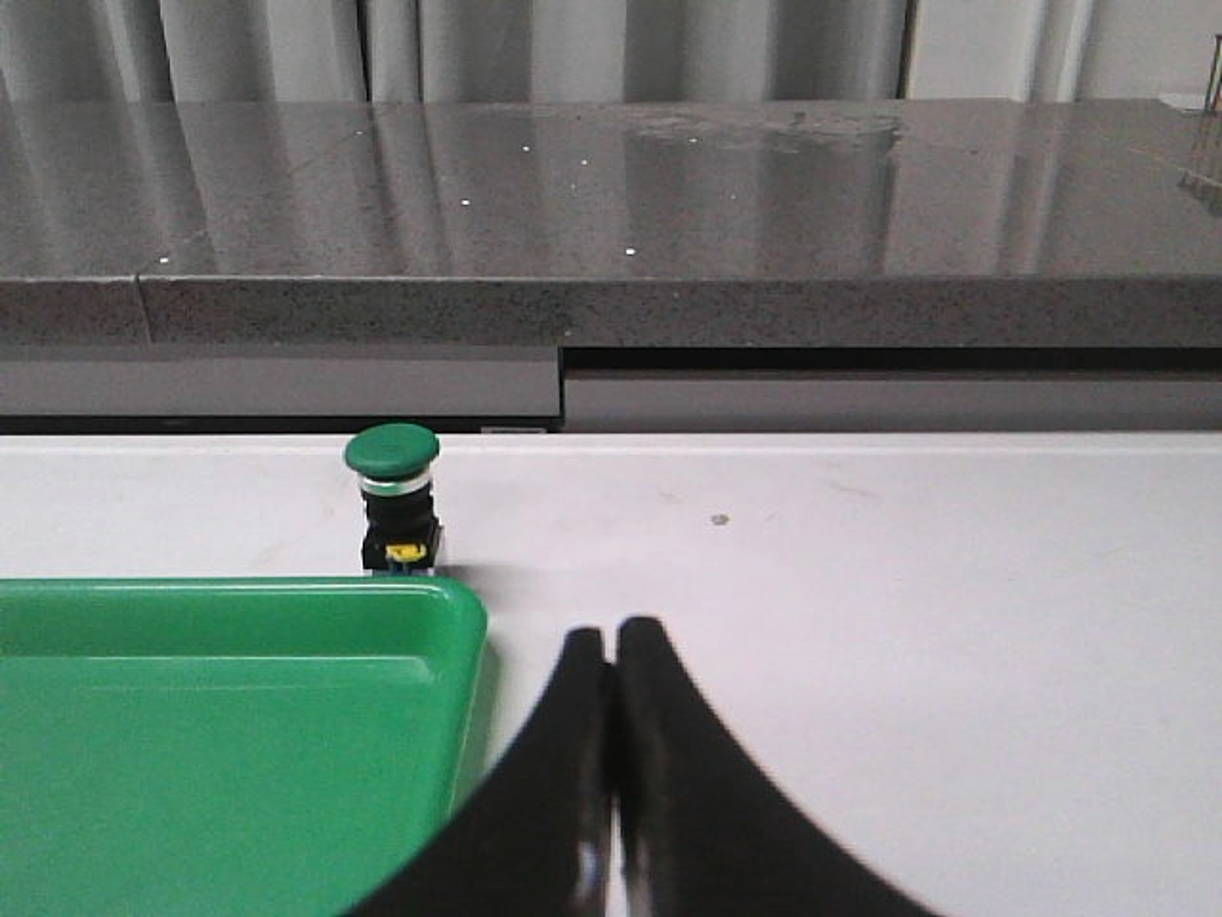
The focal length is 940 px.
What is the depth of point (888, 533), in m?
0.464
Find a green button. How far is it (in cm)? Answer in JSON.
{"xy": [392, 449], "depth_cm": 38.3}
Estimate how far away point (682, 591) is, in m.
0.426
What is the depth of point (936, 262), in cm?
52.5
